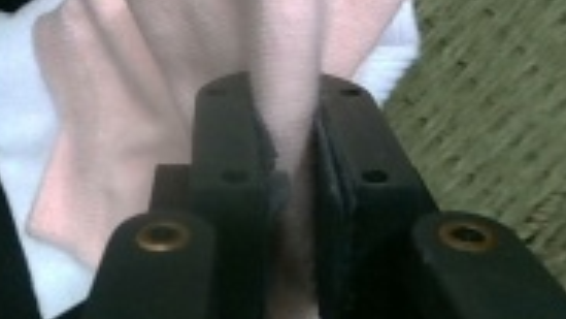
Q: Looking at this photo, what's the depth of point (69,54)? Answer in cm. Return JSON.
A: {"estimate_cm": 17.0}
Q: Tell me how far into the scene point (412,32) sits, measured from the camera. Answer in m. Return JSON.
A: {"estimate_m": 0.236}
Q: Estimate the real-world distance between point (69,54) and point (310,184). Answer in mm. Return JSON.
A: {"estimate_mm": 97}
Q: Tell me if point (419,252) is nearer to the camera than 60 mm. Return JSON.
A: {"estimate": false}
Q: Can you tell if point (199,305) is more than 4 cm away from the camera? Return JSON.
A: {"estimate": true}
